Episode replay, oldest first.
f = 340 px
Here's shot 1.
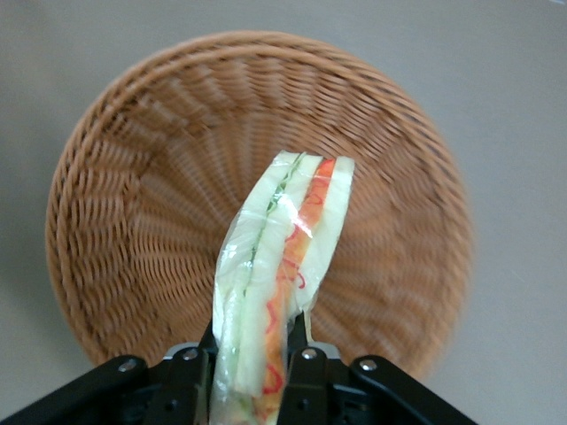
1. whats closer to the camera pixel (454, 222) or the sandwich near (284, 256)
the sandwich near (284, 256)
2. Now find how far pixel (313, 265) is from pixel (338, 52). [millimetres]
about 138 millimetres
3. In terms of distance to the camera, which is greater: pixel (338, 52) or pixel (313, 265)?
pixel (338, 52)
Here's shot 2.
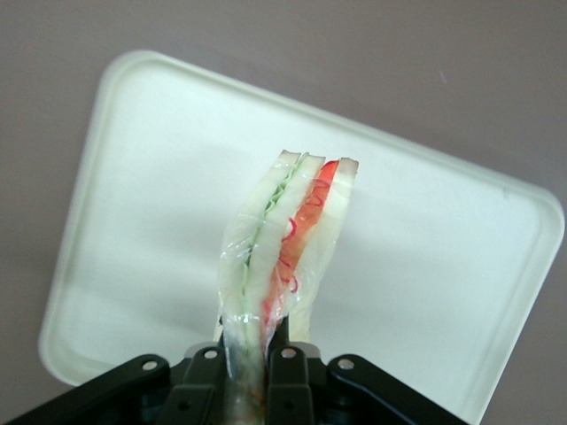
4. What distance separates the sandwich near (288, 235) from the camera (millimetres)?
about 146 millimetres
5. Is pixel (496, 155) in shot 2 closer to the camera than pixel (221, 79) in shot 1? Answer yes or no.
no
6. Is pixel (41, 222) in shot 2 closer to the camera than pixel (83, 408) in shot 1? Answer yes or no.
no
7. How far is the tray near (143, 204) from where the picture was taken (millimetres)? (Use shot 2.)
about 269 millimetres
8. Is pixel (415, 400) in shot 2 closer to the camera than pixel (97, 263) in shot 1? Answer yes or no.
yes
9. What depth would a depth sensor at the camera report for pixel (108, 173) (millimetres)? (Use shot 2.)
about 263 millimetres
